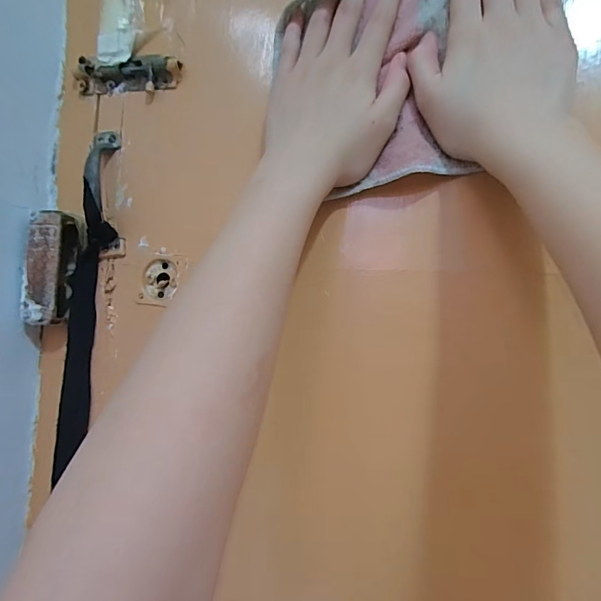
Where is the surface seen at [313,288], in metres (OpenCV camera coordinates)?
(0.009, -0.008, 0.279)

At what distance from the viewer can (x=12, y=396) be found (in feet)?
1.032

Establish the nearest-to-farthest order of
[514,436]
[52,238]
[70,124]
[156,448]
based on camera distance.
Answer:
[156,448] → [514,436] → [52,238] → [70,124]

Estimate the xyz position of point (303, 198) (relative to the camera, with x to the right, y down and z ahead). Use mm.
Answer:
(1, -54, 214)

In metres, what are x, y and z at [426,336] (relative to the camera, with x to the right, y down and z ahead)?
(0.083, 0.024, 0.268)

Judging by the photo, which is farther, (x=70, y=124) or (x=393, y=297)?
(x=70, y=124)

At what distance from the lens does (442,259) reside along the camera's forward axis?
0.859 feet

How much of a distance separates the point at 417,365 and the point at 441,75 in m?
0.179

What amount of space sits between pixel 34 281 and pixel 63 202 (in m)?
0.072

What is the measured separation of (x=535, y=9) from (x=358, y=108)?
117mm

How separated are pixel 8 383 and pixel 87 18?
0.308 metres

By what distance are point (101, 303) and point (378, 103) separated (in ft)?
0.811

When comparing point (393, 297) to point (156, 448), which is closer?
point (156, 448)

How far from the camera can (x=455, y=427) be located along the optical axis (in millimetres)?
257

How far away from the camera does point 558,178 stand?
0.584ft

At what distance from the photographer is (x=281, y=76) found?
0.273 metres

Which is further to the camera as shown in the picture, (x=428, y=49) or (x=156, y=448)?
(x=428, y=49)

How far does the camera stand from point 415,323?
0.270 m

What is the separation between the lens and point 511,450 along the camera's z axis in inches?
9.65

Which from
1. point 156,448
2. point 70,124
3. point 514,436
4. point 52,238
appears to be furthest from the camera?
point 70,124

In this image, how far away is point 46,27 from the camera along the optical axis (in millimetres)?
319

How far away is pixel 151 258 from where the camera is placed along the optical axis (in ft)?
1.011
